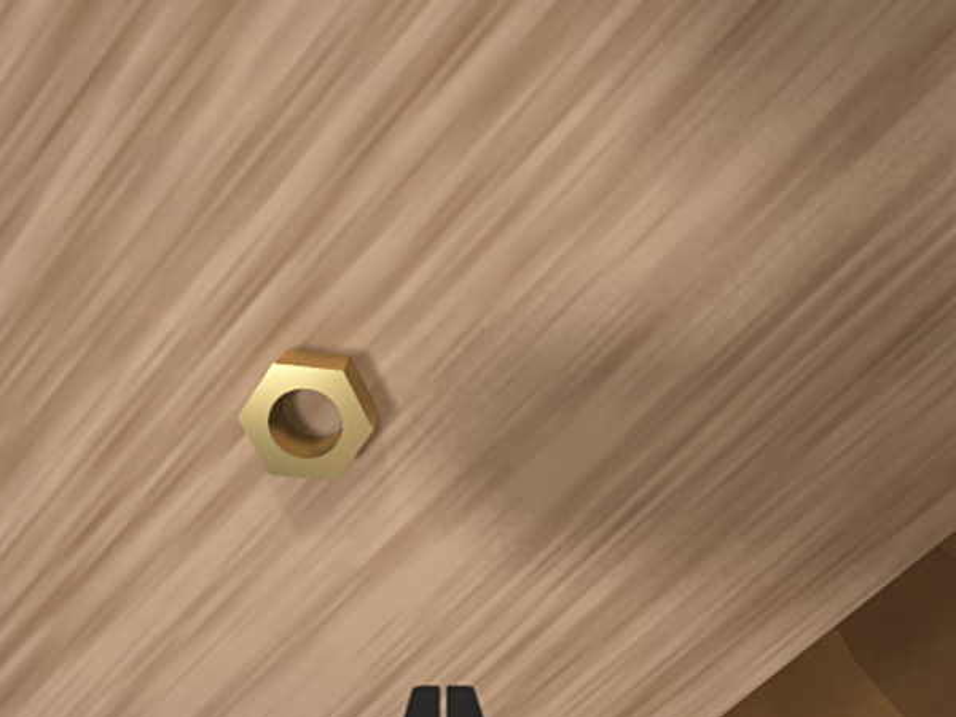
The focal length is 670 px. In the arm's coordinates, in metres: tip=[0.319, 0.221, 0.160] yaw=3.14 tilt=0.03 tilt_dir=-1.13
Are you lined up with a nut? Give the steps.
Nut: at (293, 443)
Where the gripper would land: (443, 444)
Error right in the image ~ -0.043 m
Error up in the image ~ 0.004 m
Image right, in the arm's axes = (cos(yaw), sin(yaw)) = (cos(3.14), sin(3.14)) = (-1.000, 0.002)
Image up, in the arm's axes = (-sin(yaw), cos(yaw)) = (-0.002, -1.000)
Move = error right * image right + error up * image up = -0.043 * (-1.000, 0.002) + 0.004 * (-0.002, -1.000) = (0.043, -0.004) m
New position = tip + move = (0.319, 0.221) + (0.043, -0.004) = (0.362, 0.217) m
Distance to move = sqrt(0.043**2 + (-0.004)**2) = 0.043 m
Lined up (within 0.02 m)? 0.043 >= 0.02, so no
